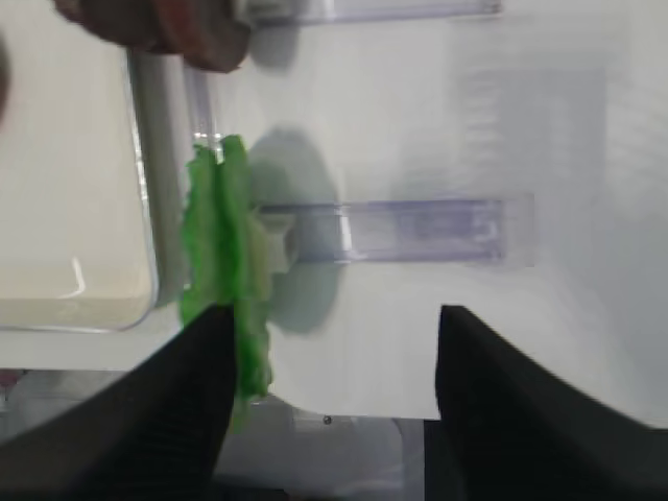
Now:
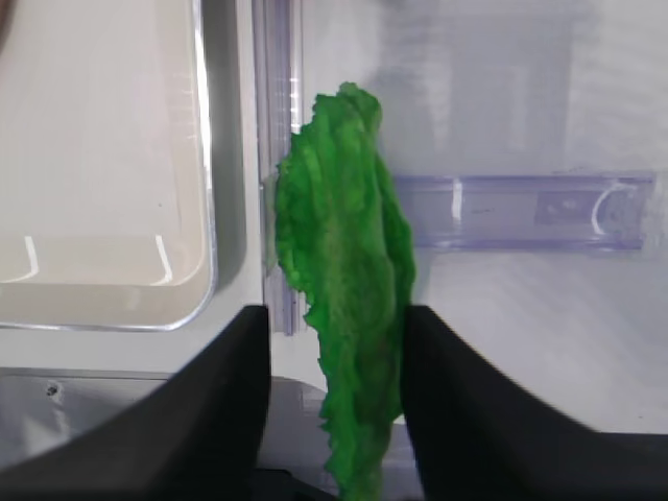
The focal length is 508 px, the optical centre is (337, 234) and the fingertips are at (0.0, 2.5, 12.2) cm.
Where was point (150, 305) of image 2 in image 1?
[87, 314]
